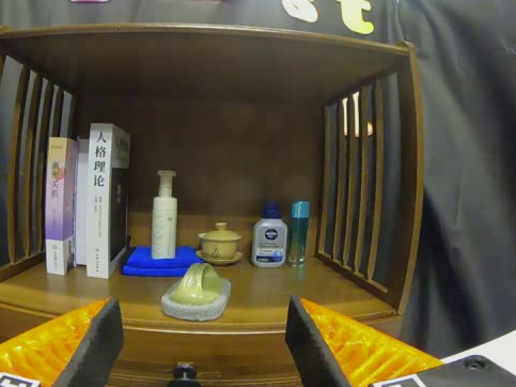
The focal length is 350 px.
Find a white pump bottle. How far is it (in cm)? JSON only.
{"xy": [166, 205], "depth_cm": 60.8}
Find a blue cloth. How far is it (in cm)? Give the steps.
Position in the image: (142, 266)
Endpoints: (124, 261), (202, 261)
Size in pixels = 202 − 124 = 78 px
True size ≈ 12.9 cm
Distance = focal length × true size ÷ size in pixels = 350 × 12.9 ÷ 78 = 57.9 cm
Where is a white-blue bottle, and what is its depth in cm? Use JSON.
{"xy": [270, 229], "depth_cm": 61.9}
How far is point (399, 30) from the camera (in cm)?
132.5
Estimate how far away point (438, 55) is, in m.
1.132
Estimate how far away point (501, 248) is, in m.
0.750
